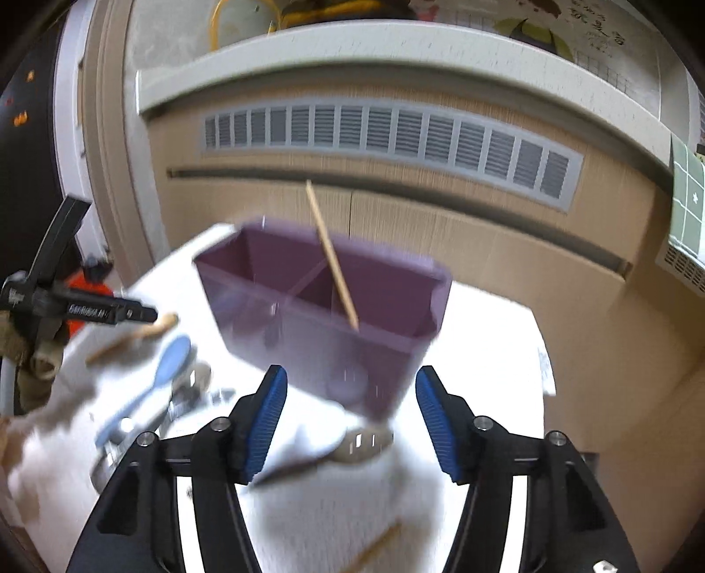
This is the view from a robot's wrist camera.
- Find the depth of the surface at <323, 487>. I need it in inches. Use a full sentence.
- Relative to the camera, the surface at <323, 487> sits at a depth of 6.3 inches.
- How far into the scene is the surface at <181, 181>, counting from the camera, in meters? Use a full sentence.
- In this image, the depth of the surface at <181, 181> is roughly 0.455 meters.
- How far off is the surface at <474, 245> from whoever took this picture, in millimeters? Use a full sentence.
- From the lens, the surface at <474, 245> is about 333 millimeters away.
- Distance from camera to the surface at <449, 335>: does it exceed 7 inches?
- yes
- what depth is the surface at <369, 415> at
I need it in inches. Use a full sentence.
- Relative to the camera, the surface at <369, 415> sits at a depth of 7.8 inches.
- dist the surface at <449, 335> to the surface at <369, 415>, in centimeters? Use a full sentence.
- The vector from the surface at <449, 335> to the surface at <369, 415> has a length of 14.0 centimeters.
